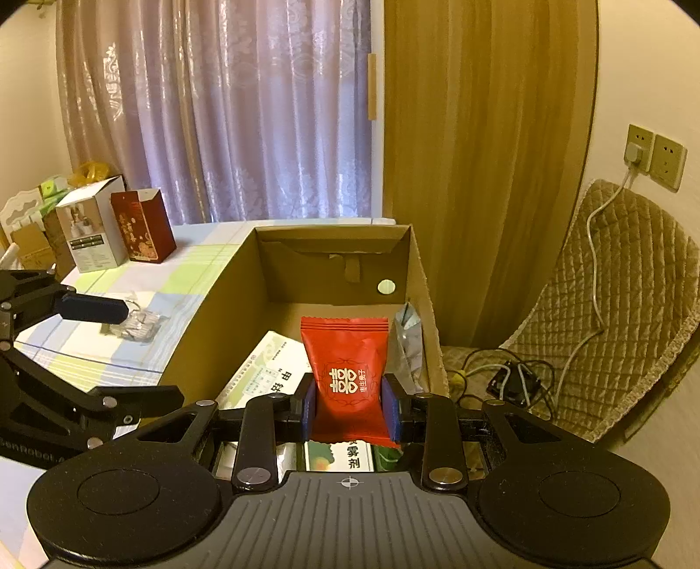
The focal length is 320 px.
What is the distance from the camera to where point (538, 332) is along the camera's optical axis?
71.1 cm

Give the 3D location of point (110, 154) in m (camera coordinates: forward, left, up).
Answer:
(1.318, 1.319, 0.826)

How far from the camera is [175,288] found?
1.736 ft

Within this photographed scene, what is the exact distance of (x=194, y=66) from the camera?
1070 millimetres

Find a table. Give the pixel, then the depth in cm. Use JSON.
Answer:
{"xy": [131, 350], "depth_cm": 40.9}

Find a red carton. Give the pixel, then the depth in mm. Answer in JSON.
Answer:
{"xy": [142, 225], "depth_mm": 540}

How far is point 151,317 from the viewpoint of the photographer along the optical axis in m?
0.462

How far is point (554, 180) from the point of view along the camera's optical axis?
0.619 metres

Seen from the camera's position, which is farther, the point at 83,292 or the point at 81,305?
the point at 83,292

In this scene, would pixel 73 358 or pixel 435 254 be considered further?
pixel 435 254

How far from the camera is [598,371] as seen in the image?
0.471m

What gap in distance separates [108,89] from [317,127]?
47.13 inches

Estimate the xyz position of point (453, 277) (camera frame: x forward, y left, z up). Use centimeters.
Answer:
(80.2, -26.5, 6.6)

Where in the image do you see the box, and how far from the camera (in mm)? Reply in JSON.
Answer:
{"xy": [210, 332], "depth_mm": 301}

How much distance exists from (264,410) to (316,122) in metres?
1.467

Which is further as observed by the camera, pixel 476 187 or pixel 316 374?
pixel 476 187

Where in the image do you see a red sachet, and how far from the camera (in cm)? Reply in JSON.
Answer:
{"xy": [347, 372], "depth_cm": 13.9}

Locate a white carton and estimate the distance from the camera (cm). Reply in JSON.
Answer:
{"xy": [89, 228], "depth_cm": 52.3}

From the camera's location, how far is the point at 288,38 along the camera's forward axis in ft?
3.419

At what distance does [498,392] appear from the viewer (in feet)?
2.245

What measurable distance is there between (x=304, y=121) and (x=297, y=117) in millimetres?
39

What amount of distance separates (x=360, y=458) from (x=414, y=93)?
0.623 m

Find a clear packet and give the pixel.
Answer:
(140, 326)
